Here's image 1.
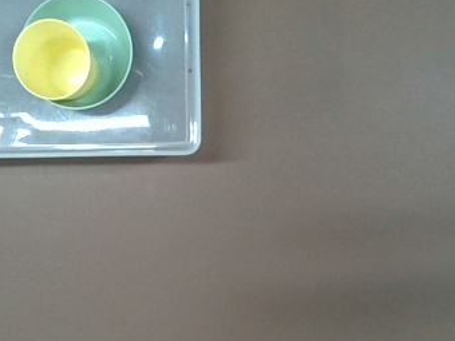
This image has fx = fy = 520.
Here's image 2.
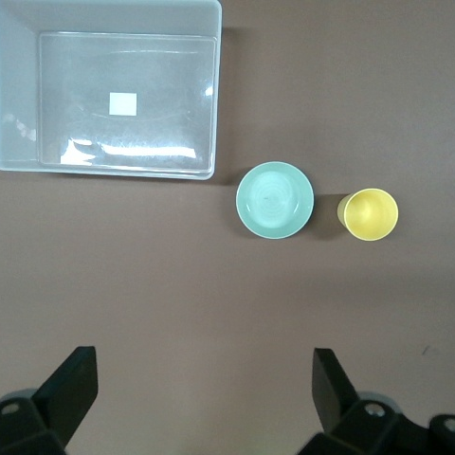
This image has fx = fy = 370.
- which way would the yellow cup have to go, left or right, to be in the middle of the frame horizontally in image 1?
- right
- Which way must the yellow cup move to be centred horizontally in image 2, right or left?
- left
